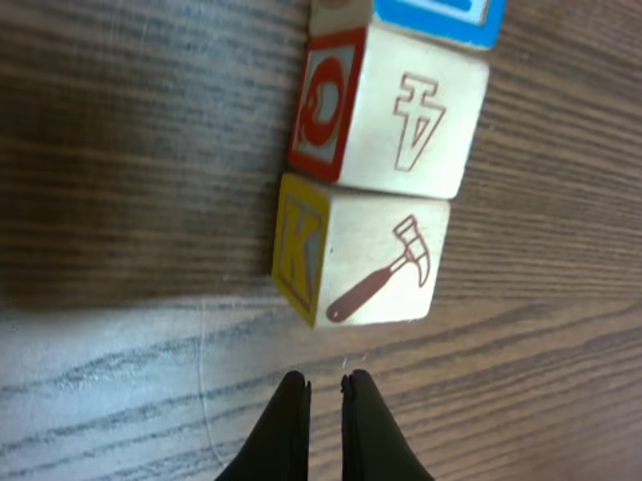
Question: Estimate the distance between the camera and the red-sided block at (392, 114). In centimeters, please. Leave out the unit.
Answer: 8.4

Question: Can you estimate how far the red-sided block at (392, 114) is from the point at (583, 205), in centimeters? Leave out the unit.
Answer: 11.6

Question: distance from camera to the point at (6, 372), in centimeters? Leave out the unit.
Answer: 9.8

